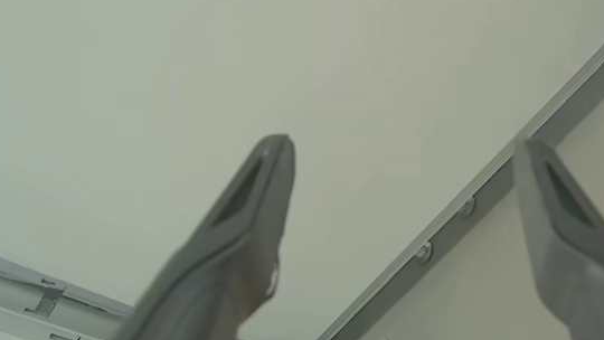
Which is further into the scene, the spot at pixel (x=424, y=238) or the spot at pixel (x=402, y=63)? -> spot at pixel (x=424, y=238)
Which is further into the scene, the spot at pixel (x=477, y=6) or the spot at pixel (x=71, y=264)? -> spot at pixel (x=71, y=264)
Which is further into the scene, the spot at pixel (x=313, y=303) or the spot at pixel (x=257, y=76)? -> spot at pixel (x=313, y=303)
